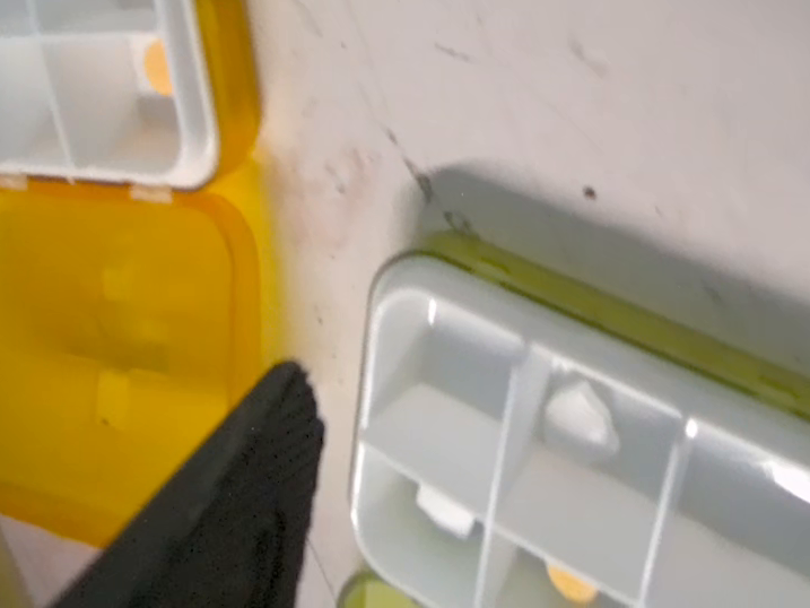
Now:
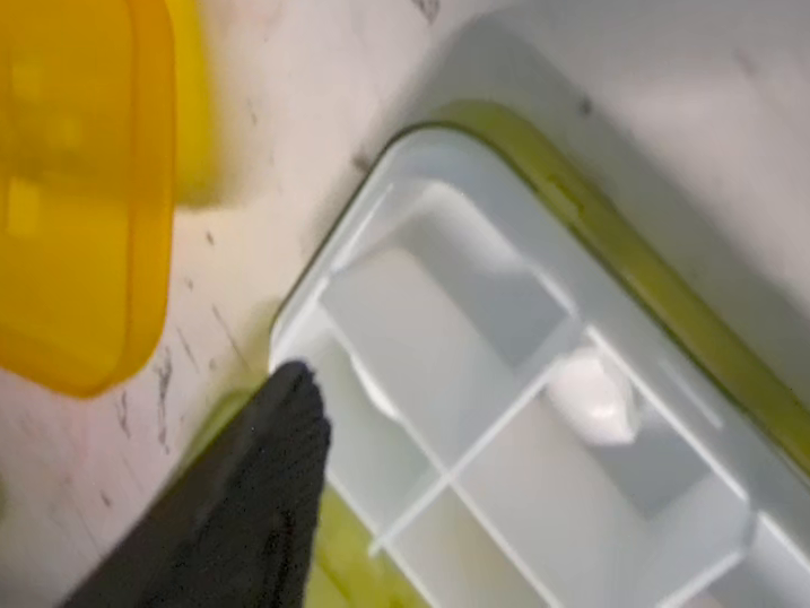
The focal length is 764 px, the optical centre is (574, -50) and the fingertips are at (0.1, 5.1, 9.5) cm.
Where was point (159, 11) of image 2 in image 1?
[246, 237]
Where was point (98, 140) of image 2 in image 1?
[182, 337]
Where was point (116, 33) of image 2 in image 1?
[208, 255]
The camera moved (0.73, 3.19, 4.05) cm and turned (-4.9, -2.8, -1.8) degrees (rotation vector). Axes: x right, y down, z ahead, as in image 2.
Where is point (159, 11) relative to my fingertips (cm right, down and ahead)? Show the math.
Same point in image 1: (246, 237)
Lens distortion: small, but non-square pixels can throw off triangulation
Estimated depth ≈ 12.9 cm
Right of the camera = (x - centre x) · depth / focal length = (159 - 574) · 12.9 / 764 = -7.0 cm
Down from the camera = (y - centre y) · depth / focal length = (11 - (-50)) · 12.9 / 764 = 1.0 cm
Offset = (right, down, depth) - fingertips = (-7.0, 1.0, 12.9) - (0.1, 5.1, 9.5) = (-7.1, -4.1, 3.4) cm
Between the fingers? no
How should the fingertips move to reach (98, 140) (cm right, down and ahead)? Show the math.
Same point in image 1: (182, 337)
Lens distortion: small
With the camera's turn undone = (182, 337) rotated by (4.9, 2.8, 1.8) degrees = (231, 239)
Parallax in x = 231 - 98 = 133 px
Pixels from centre = 231 - 574 = -343 px
Depth = (focal length · move right - pixels from centre · move ahead) / parallax = (764 · 0.73 - (-343) · 4.05) / 133 = (557.72 - (-1389.15)) / 133 = 1946.87 / 133 = 14.6 cm
Right of the camera ≈ -9.1 cm
Down from the camera ≈ 3.4 cm
Offset = (right, down, depth) - fingertips = (-9.1, 3.4, 14.6) - (0.1, 5.1, 9.5) = (-9.2, -1.7, 5.1) cm
Between the fingers? no
